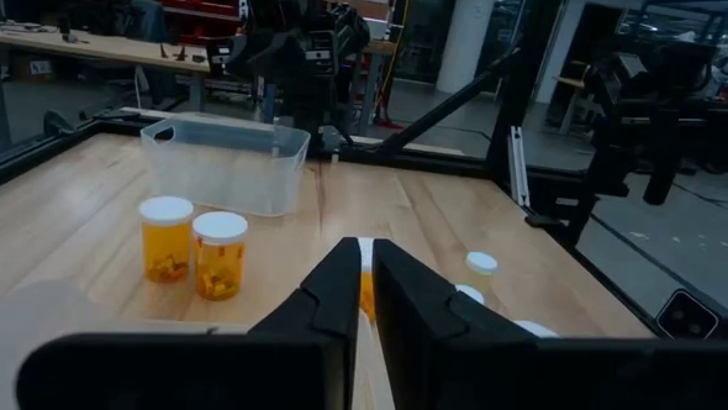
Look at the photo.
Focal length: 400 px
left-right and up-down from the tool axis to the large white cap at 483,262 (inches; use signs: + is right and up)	(5, -5)
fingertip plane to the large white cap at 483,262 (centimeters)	22
